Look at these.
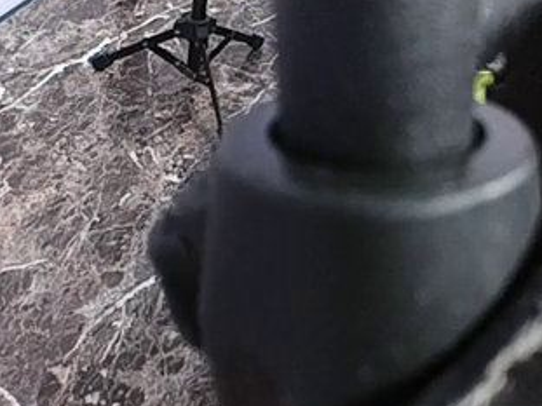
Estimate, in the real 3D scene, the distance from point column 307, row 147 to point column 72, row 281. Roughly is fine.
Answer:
42 centimetres
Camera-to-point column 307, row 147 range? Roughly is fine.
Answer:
4 centimetres
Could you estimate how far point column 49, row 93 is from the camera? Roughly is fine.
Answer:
57 centimetres
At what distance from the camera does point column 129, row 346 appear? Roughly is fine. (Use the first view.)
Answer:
40 centimetres
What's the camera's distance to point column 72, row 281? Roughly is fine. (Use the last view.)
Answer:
43 centimetres
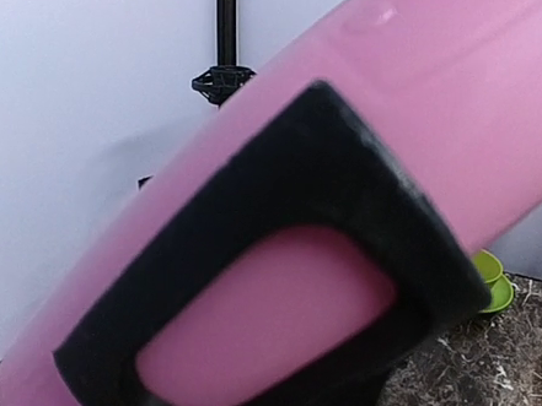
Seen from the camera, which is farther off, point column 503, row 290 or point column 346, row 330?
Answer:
point column 503, row 290
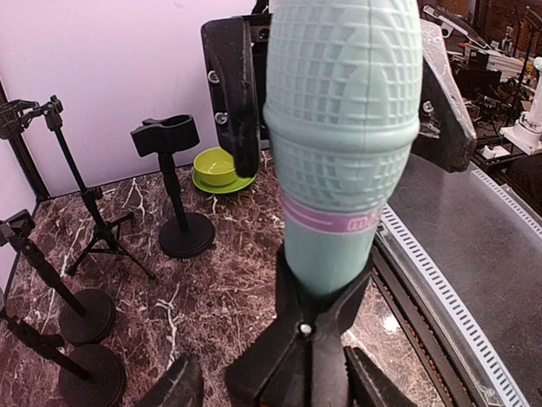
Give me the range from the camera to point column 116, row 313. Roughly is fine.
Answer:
42 centimetres
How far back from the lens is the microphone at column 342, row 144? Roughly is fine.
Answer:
7 centimetres
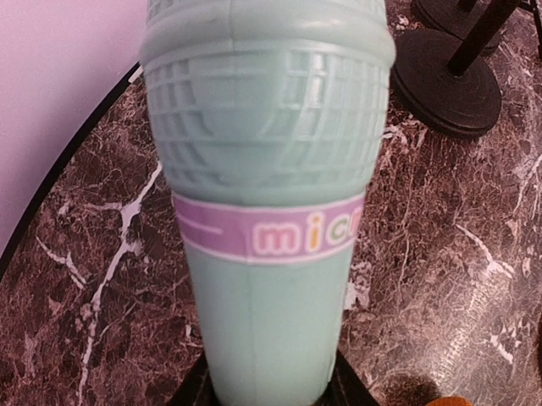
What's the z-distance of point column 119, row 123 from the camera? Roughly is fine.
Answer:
22 centimetres
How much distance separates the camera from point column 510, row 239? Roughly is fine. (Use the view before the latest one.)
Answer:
50 centimetres
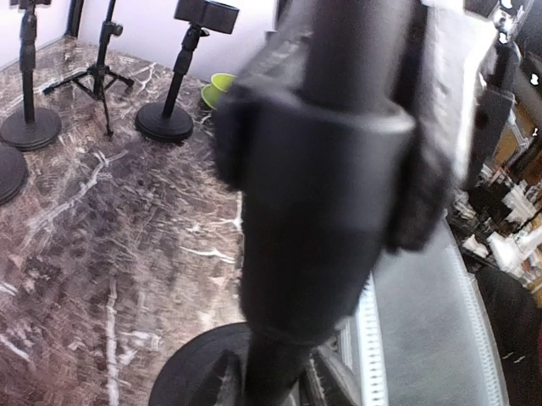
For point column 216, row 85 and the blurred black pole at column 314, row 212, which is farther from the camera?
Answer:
point column 216, row 85
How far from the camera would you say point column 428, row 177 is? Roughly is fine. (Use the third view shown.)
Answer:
67 centimetres
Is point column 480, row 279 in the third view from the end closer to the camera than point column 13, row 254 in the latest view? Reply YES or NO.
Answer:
NO
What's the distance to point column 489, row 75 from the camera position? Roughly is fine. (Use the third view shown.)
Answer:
282 centimetres
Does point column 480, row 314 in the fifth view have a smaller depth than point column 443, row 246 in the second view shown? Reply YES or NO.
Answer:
NO
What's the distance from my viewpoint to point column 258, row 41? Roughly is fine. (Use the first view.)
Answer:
67 centimetres
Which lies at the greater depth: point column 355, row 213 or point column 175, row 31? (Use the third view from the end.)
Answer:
point column 175, row 31
